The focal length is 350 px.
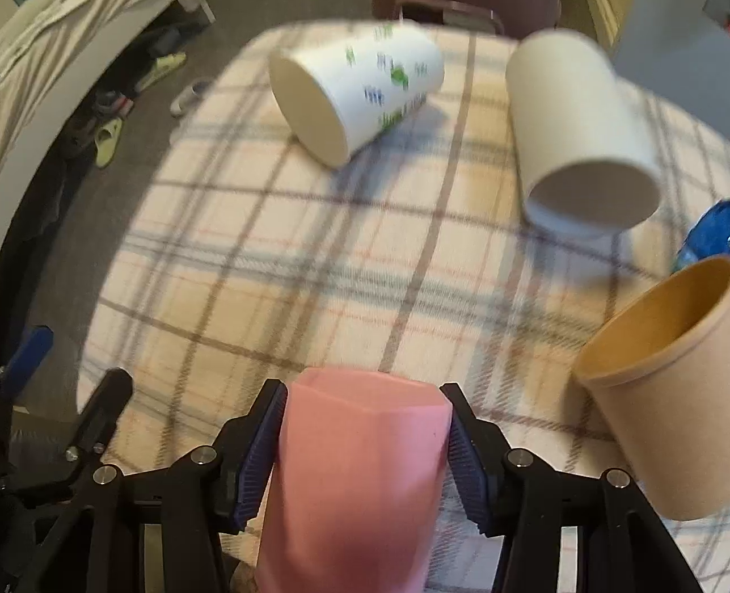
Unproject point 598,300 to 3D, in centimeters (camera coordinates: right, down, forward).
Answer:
(12.1, 0.2, 15.3)

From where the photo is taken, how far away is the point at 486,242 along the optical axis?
0.556 feet

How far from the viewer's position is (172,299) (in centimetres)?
18.5

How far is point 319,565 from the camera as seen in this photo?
7.6 cm

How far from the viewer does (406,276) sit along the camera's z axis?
170 mm

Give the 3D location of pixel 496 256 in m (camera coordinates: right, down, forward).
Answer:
(0.066, -0.020, 0.167)

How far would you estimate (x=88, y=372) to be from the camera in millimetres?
182

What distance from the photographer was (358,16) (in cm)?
99.2

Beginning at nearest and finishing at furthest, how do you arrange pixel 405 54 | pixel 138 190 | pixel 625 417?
1. pixel 625 417
2. pixel 405 54
3. pixel 138 190

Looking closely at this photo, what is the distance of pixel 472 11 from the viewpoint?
1.305 ft

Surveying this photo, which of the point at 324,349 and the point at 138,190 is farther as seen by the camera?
the point at 138,190

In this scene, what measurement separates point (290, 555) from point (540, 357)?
0.135m

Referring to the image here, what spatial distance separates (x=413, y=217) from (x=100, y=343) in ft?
0.709

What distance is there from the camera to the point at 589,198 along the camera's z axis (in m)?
0.134

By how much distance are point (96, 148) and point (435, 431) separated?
1555 millimetres

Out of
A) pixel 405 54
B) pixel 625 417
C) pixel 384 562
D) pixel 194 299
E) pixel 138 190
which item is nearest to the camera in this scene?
pixel 384 562

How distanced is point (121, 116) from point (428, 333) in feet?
4.887

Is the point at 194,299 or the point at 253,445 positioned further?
the point at 194,299

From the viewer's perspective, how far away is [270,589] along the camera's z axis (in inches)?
3.13

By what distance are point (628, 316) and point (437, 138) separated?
0.145 meters

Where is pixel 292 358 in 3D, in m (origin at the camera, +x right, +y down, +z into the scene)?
(-0.035, 0.030, 0.167)

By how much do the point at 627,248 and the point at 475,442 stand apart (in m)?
0.157

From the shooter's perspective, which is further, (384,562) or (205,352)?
(205,352)
